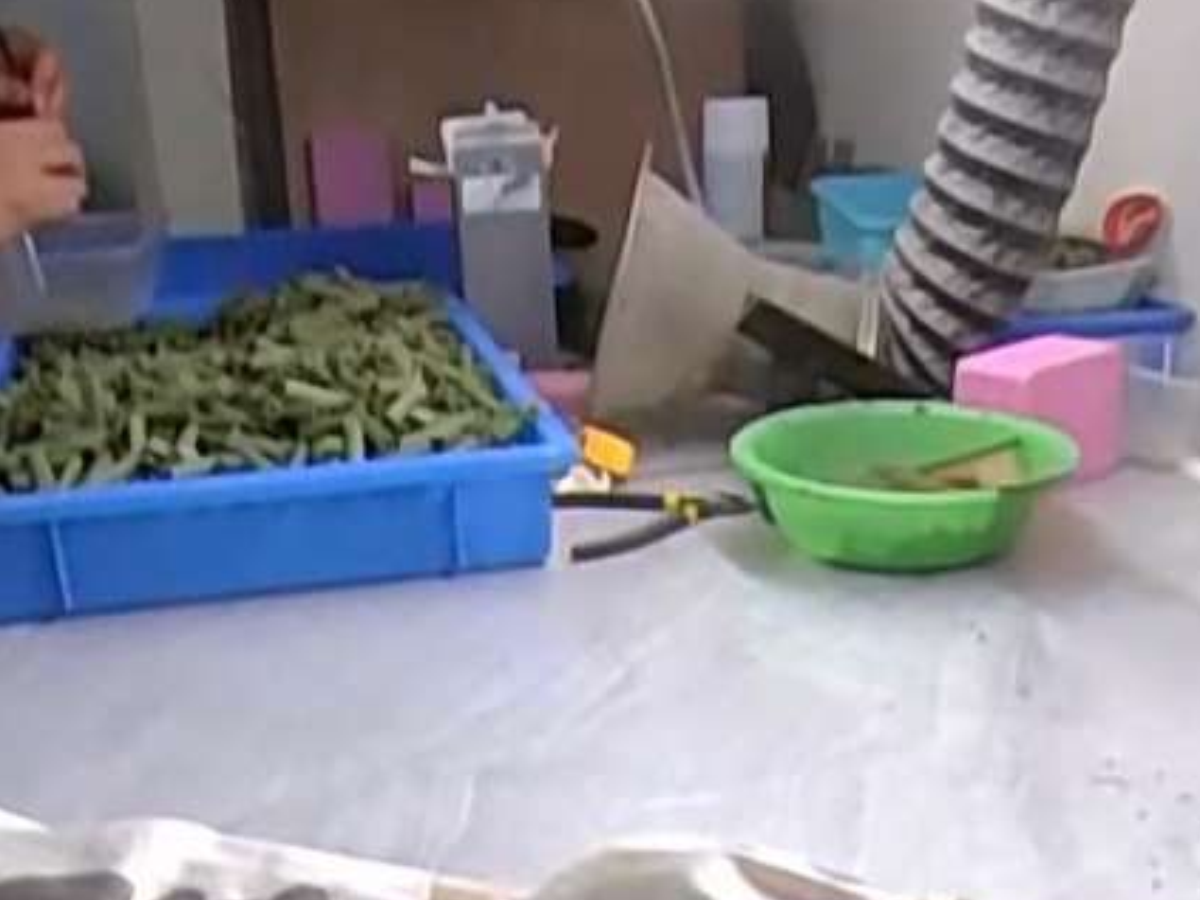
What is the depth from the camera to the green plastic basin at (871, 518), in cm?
104.7
